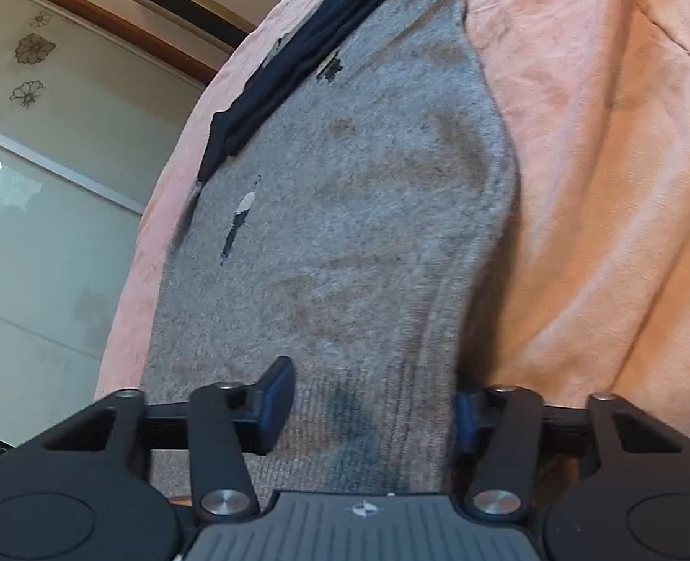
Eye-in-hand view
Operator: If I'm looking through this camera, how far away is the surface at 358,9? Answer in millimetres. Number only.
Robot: 357
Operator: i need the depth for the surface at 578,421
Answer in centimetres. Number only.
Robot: 8.1
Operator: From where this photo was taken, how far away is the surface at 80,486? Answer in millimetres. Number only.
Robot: 55
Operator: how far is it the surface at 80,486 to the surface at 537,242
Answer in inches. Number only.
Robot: 5.2
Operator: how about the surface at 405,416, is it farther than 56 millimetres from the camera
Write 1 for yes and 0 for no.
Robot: 1
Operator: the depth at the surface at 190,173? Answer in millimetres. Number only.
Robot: 681
